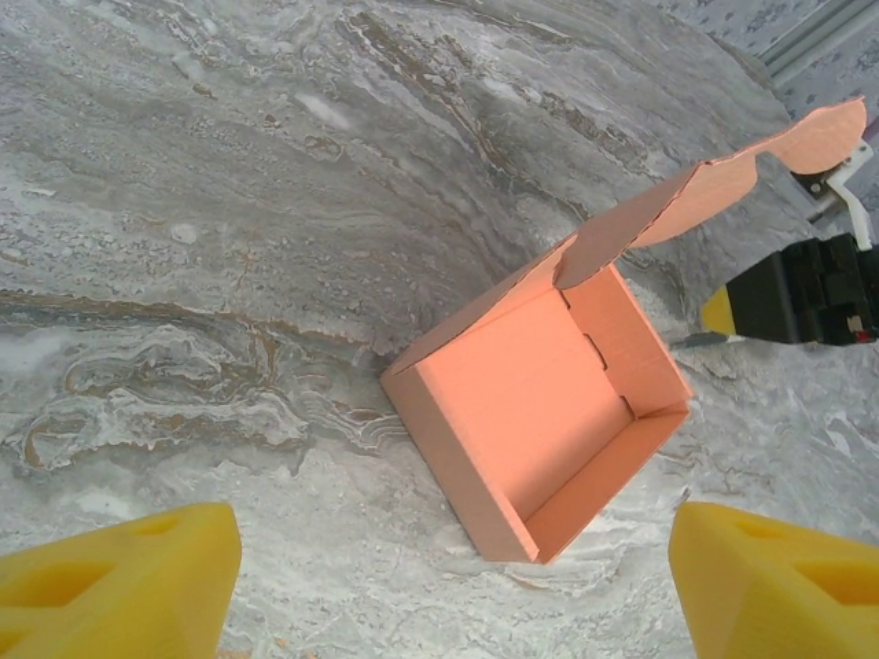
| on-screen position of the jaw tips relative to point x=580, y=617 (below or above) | Above. |
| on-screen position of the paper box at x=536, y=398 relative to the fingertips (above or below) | Above. |
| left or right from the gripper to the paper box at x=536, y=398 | Right. |
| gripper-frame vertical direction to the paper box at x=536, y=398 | Down. |
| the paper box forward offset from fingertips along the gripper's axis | 19 cm. |
